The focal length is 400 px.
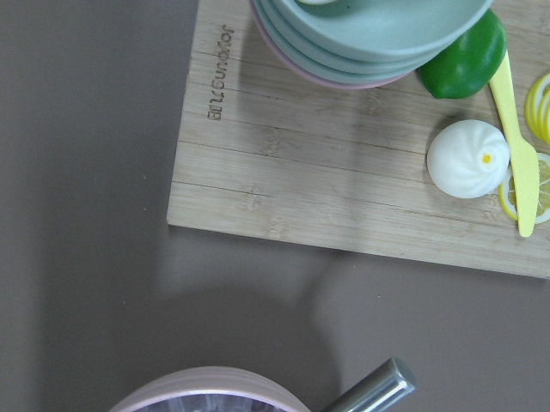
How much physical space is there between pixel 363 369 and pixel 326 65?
0.844ft

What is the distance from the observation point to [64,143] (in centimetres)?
30.8

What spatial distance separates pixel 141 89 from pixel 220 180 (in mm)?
95

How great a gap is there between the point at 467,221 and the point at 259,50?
215mm

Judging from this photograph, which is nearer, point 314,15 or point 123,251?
point 314,15

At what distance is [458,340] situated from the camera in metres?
0.35

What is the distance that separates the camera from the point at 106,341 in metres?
0.32

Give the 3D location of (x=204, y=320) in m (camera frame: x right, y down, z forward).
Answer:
(-0.060, 0.096, 0.329)

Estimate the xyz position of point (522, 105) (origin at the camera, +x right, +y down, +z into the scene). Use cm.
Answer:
(20.3, -8.2, 32.6)

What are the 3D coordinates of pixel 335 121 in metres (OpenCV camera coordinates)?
(0.046, -0.065, 0.309)

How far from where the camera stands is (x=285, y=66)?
0.30m

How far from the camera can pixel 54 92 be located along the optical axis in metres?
0.30

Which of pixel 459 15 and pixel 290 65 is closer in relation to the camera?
pixel 459 15

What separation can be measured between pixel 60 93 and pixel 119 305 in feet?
0.57

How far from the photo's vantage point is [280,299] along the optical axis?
1.092 ft

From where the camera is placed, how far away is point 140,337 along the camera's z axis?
0.33m

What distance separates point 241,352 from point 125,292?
0.353 feet

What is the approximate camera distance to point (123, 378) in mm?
327

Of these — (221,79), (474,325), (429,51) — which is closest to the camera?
(429,51)

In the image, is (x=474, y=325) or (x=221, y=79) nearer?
(x=221, y=79)

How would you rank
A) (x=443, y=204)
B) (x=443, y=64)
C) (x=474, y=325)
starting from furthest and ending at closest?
(x=474, y=325) → (x=443, y=204) → (x=443, y=64)

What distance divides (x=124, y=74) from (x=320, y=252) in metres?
0.21

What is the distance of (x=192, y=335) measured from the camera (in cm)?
32.9
